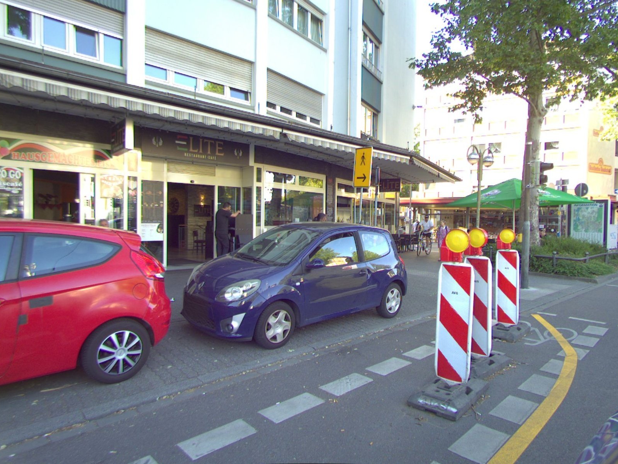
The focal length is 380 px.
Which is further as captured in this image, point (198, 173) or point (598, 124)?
point (598, 124)

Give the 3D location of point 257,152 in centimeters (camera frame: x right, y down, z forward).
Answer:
(-153, -226, 1128)

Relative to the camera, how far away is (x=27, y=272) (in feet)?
10.5

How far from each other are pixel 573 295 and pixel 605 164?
94.5 feet

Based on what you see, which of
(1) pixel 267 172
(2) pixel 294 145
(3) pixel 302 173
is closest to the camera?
(2) pixel 294 145

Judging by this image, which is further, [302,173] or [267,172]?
[302,173]

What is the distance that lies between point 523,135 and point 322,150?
25646 mm

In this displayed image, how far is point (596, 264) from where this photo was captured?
10.8 m

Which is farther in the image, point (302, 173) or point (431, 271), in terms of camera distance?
point (302, 173)

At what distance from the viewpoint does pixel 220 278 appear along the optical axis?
467 centimetres

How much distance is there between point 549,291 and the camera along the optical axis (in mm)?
8383

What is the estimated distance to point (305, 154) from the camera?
42.3 ft

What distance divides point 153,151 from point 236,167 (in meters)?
2.82

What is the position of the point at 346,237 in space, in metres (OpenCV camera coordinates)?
(0.59, 0.09, 6.02)

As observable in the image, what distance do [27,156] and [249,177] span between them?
5334mm

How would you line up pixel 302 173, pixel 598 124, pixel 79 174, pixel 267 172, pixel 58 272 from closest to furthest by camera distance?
1. pixel 58 272
2. pixel 79 174
3. pixel 267 172
4. pixel 302 173
5. pixel 598 124

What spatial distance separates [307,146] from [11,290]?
9.47m

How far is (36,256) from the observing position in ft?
12.9

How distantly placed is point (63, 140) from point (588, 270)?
13.4 meters

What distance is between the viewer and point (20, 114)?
7.61m

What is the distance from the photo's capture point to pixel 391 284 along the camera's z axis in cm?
614

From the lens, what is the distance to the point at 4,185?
24.7 feet

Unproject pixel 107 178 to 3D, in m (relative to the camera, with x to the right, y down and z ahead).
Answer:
(-4.56, -1.15, 8.70)
